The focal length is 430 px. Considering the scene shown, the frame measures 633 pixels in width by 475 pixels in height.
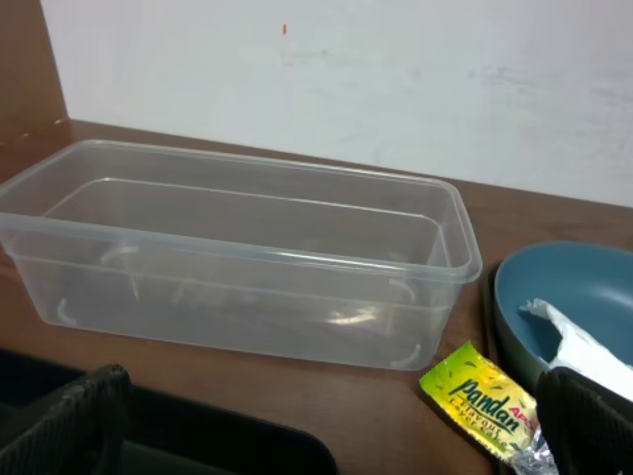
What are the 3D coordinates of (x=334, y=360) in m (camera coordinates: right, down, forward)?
(0.013, 0.088, 0.307)

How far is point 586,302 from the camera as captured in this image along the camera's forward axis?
37.0cm

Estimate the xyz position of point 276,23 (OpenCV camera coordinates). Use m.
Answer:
(-0.049, -0.263, 0.528)

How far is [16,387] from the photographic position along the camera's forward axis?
260 millimetres

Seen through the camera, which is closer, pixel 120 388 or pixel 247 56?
pixel 120 388

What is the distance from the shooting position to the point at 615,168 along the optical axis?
52.9cm

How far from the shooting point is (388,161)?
59.1 centimetres

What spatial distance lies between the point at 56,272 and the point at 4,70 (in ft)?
1.373

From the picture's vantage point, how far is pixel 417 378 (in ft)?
0.986

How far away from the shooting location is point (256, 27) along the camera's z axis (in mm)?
536

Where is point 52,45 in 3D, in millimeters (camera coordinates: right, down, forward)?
(-363, -264, 605)

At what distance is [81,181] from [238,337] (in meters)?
0.193

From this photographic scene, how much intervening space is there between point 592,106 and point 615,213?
0.468ft

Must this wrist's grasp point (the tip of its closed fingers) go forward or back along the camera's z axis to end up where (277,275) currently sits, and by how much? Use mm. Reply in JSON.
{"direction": "forward", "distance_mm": 175}

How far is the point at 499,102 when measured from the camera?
519 mm

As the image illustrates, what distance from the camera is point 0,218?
0.884 ft

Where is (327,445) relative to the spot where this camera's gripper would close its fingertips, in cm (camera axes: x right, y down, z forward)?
(0.3, 9.0, 16.0)

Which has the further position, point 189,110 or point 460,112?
point 189,110

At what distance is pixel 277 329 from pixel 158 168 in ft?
0.624

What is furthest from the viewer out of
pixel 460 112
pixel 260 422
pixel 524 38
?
pixel 460 112

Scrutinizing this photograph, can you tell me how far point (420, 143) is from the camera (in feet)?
1.864

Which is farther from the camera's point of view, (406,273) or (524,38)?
(524,38)

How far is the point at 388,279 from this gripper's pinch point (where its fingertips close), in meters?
0.171

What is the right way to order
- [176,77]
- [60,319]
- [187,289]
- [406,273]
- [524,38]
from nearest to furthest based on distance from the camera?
1. [406,273]
2. [187,289]
3. [60,319]
4. [524,38]
5. [176,77]

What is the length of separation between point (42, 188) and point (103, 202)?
6.8 centimetres

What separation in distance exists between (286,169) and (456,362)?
204mm

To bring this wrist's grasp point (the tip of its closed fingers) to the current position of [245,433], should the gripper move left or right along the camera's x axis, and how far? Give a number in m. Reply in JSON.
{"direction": "left", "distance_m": 0.040}
